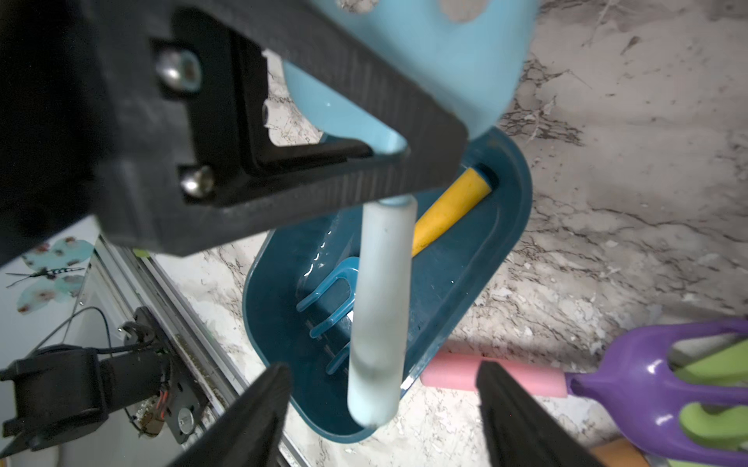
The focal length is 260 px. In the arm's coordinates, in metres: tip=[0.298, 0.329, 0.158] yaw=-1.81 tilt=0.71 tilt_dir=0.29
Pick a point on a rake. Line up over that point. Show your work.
Rake: pixel (343, 271)
Spot straight below the gripper: (432, 337)
Error right in the picture ≈ -0.100 m
Error up in the picture ≈ 0.036 m
Picture right, in the arm's axes = (cos(yaw), sin(yaw)) = (cos(-1.81), sin(-1.81)) = (-0.237, -0.972)
Picture up, in the arm's axes = (-sin(yaw), cos(yaw)) = (0.972, -0.237)
Move = error right · picture right + error up · picture up = -0.100 · (-0.237, -0.972) + 0.036 · (0.972, -0.237) = (0.059, 0.089) m
Target = tip + move = (0.298, 0.329) + (0.059, 0.089) = (0.357, 0.418) m
Distance to move = √(0.059² + 0.089²) = 0.107 m
Lined up to begin with (within 0.02 m)? 0.107 ≥ 0.02, so no
